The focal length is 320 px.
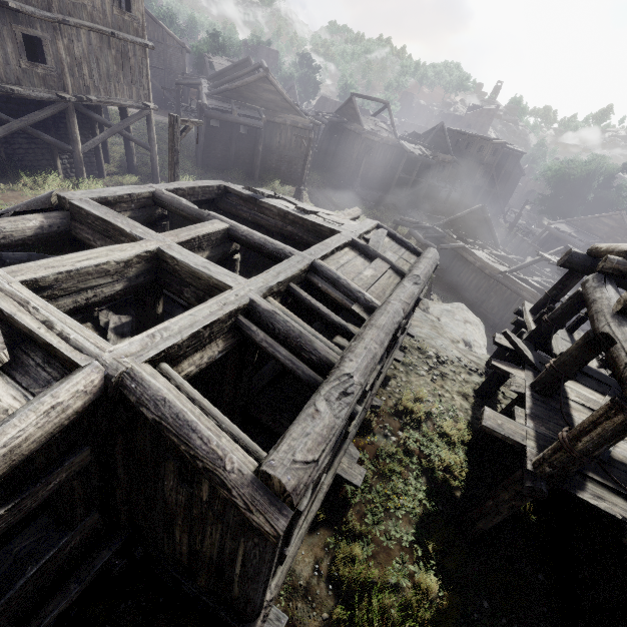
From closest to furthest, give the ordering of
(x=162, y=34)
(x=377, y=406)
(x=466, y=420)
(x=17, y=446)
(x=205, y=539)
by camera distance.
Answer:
(x=17, y=446), (x=205, y=539), (x=377, y=406), (x=466, y=420), (x=162, y=34)

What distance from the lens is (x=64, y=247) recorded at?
279 inches

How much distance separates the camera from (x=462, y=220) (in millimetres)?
32477

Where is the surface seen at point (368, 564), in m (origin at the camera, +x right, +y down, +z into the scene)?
(0.97, 4.47, 5.75)

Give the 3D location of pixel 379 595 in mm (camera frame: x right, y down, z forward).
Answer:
(992, 4277, 4905)

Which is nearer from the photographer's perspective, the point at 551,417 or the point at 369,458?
the point at 551,417

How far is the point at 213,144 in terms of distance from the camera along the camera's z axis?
27228 mm

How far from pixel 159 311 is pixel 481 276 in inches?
1025

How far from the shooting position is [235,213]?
33.4 ft

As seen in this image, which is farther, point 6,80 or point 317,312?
point 6,80

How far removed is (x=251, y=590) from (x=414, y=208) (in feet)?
141

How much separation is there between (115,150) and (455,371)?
2872 cm

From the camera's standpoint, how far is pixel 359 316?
654 cm

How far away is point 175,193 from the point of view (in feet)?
28.3

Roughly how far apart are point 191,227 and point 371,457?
6.57 meters

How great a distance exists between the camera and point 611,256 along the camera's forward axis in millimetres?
7123

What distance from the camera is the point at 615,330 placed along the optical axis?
5275mm

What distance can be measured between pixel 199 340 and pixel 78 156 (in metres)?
17.7

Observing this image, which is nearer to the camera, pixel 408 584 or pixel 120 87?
pixel 408 584

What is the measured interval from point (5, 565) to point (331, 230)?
841 cm

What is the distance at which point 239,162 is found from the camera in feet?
93.8

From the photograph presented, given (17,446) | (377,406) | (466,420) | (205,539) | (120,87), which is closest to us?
(17,446)

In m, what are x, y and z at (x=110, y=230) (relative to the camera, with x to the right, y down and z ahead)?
(-3.96, -1.62, 6.21)
